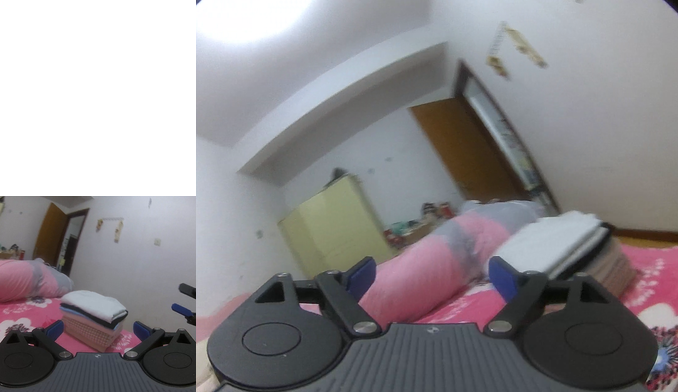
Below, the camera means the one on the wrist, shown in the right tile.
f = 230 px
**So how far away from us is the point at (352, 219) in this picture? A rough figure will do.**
229 centimetres.

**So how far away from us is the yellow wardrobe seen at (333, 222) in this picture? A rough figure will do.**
226 centimetres.

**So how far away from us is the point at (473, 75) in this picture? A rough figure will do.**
207 centimetres.

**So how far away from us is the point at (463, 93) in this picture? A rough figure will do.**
277 centimetres.

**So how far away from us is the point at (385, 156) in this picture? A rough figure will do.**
276 centimetres.

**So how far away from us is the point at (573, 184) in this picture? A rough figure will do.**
160 centimetres.

